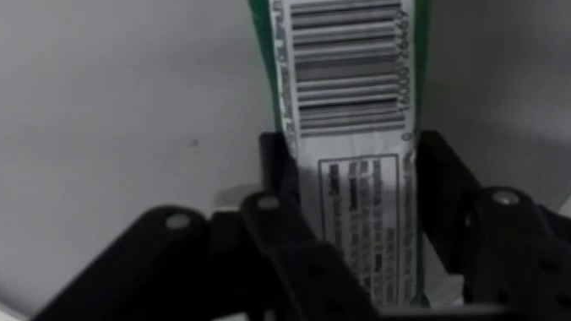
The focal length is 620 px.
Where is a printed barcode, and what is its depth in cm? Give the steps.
Location: (352, 75)
Endpoints: (345, 0), (355, 132)
Span in the image = √((355 - 345)² + (132 - 0)²) = 132 px
Actual span ≈ 3.2 cm
Distance = focal length · actual span / span in the image = 620 · 3.2 / 132 = 15.0 cm
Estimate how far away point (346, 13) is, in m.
0.14
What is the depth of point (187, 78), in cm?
21.0
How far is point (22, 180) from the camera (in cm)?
22.4
